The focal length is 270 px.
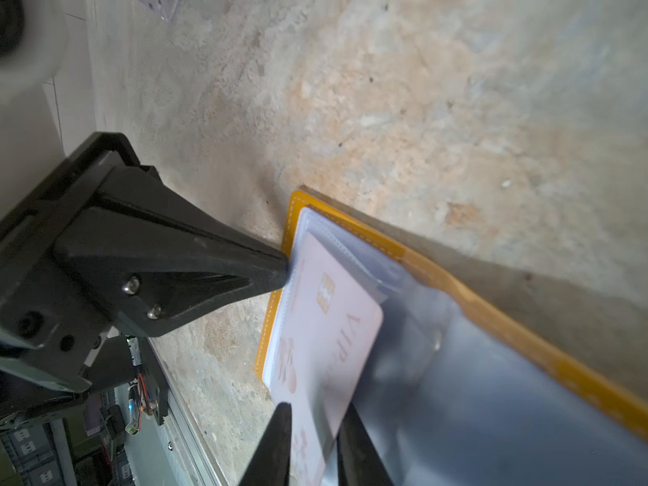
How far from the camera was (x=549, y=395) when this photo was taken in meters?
0.063

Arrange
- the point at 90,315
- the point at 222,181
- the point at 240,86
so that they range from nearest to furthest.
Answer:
the point at 90,315
the point at 240,86
the point at 222,181

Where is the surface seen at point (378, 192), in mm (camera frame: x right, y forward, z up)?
(18, 96, 15)

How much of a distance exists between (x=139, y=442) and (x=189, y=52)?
0.618 metres

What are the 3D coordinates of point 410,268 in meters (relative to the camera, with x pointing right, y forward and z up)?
(0.027, 0.088, -0.008)

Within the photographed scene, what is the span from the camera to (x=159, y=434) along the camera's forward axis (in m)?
0.351

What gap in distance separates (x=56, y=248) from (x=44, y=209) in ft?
0.067

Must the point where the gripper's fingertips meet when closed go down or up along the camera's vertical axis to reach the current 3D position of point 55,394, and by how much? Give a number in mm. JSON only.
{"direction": "down", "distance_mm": 97}

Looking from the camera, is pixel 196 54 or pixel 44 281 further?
pixel 196 54

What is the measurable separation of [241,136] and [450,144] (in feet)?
0.366

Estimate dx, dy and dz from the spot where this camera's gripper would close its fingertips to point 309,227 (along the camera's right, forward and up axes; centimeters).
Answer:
(-0.1, 2.7, 6.2)

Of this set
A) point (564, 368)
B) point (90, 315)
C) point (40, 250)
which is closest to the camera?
point (564, 368)

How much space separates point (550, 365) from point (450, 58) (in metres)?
0.076

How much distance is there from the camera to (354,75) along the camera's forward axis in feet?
0.325

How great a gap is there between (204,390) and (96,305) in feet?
0.530

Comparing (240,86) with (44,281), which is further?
(240,86)

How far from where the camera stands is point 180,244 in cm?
10.2

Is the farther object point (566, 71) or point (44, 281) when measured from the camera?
point (44, 281)

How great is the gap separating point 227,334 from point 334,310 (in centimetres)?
12.6

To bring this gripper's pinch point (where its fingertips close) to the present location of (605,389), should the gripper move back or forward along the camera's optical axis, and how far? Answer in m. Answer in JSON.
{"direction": "back", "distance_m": 0.031}

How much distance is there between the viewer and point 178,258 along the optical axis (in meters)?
0.100

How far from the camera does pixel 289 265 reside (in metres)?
0.126

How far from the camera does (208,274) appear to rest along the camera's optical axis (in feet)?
0.432

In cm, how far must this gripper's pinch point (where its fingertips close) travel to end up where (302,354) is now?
2.3

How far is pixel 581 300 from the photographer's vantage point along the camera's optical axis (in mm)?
63

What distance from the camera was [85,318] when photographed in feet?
0.343

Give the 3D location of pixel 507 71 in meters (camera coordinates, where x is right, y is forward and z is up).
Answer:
(0.043, 0.070, 0.038)
